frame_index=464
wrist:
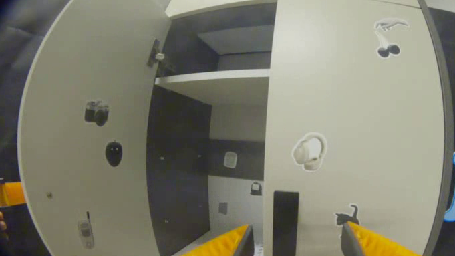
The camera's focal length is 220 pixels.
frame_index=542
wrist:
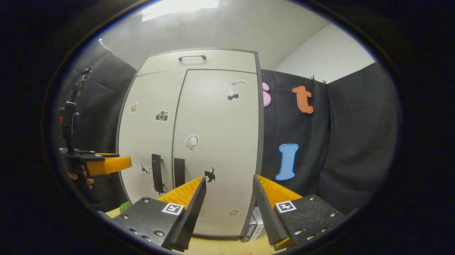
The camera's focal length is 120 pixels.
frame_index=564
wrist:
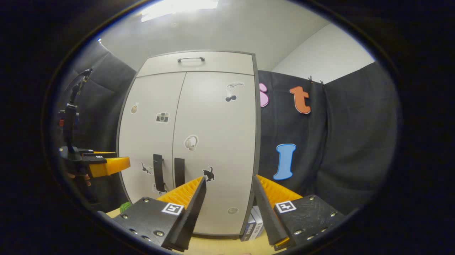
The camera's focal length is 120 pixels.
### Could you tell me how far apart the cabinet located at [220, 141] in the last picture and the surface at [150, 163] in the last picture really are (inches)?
10.0

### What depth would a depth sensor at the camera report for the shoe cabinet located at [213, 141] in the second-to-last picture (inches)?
12.7

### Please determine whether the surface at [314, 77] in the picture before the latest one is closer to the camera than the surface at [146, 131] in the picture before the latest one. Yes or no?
no

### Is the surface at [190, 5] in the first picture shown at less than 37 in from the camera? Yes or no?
yes

